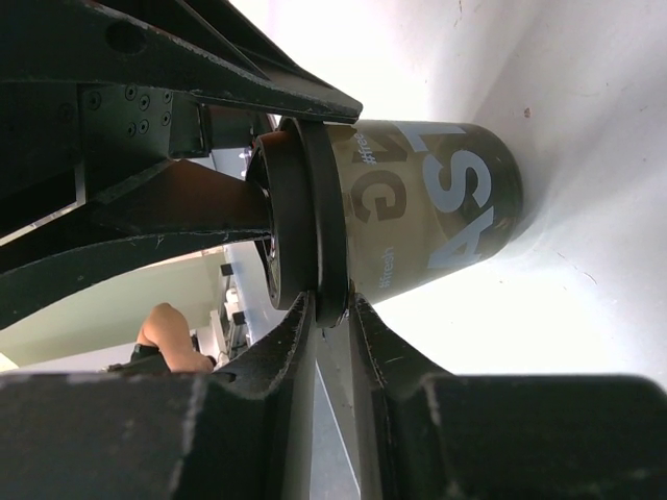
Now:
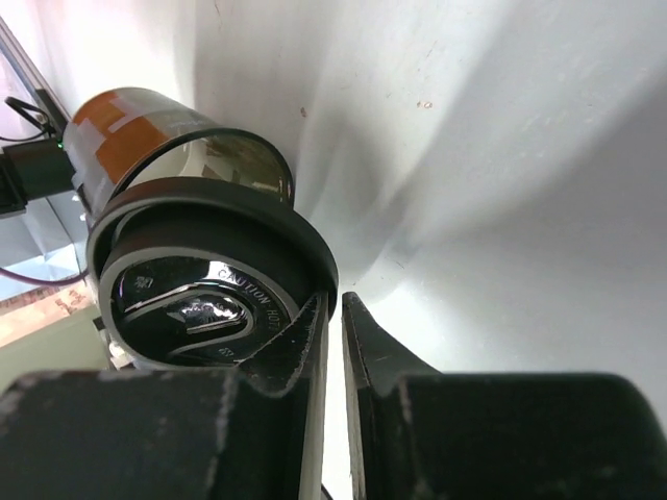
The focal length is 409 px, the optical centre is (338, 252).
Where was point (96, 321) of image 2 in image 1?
[223, 267]
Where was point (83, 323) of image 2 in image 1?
[210, 266]
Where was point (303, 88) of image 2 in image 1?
[535, 91]
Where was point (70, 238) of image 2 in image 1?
hidden
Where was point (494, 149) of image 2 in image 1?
out of view
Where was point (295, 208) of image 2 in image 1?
hidden
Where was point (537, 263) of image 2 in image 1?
out of view
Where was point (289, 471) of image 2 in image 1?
on the gripper
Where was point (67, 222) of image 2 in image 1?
hidden
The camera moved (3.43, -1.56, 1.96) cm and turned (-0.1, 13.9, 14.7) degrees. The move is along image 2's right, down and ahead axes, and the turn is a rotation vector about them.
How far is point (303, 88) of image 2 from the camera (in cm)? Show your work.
In image 1: (535, 91)
Lens distortion: small
Without the rotation = (535, 91) rotated by (0.1, -13.9, -14.7) degrees = (382, 72)
Parallax in x = 382 - 303 = 79 px
Pixels from centre = 382 - 338 = 44 px
Depth = (focal length · move right - pixels from centre · move ahead) / parallax = (409 · 3.43 - 44 · 1.96) / 79 = (1402.87 - 86.24) / 79 = 1316.63 / 79 = 16.7 cm
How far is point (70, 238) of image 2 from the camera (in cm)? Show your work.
In image 1: hidden, so can't triangulate
Depth ≈ 80.1 cm
